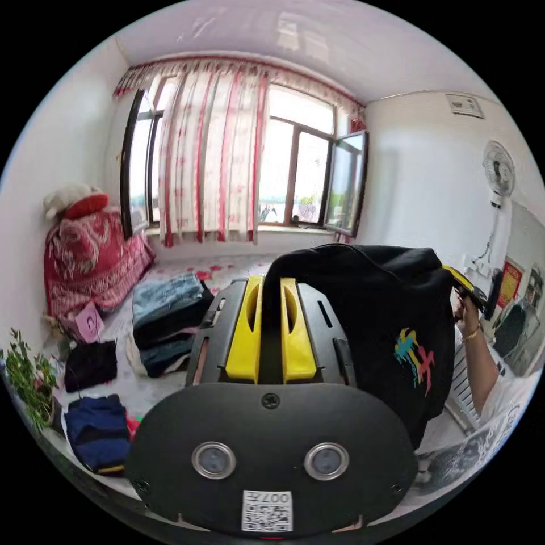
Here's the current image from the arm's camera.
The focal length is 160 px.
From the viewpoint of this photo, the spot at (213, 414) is 0.04 metres away.
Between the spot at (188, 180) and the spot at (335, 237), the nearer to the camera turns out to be the spot at (188, 180).
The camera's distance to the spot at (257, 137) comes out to 1.59 metres.
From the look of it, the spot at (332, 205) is 2.48 metres from the camera.
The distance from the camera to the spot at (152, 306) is 0.58 metres.
